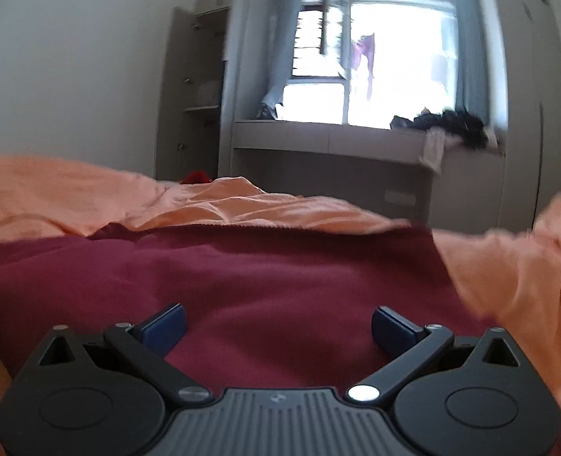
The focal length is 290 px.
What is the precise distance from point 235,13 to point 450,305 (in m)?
2.21

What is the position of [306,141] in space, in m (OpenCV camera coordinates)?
(0.166, -0.565, 1.820)

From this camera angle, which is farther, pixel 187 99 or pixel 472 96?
pixel 187 99

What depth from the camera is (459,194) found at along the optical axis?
1478 millimetres

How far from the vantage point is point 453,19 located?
1.76 metres

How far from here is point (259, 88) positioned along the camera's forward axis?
2.16m

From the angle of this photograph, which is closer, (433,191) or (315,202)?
(315,202)

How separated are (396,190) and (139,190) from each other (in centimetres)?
185.6

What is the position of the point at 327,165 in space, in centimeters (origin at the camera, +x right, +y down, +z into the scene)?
(37.7, -50.3, 226.7)

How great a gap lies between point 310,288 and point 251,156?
84.41 inches

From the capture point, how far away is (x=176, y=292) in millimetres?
186

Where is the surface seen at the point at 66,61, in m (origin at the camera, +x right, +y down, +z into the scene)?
(-1.269, -1.009, 1.146)

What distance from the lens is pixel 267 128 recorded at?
6.227 ft

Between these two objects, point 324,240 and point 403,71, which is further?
point 403,71

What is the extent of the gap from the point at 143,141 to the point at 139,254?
77.43 inches

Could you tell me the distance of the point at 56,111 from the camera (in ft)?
3.95

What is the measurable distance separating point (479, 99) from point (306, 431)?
7.913 feet

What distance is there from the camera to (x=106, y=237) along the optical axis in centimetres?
29.3

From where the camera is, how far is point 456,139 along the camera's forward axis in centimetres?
139.3

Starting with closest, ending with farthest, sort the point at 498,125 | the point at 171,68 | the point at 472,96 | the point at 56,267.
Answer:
the point at 56,267
the point at 498,125
the point at 472,96
the point at 171,68

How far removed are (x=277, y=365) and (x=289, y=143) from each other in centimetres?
184.5

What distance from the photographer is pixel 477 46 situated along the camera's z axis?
1.54 meters

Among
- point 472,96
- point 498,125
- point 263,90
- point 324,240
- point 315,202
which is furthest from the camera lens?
point 263,90
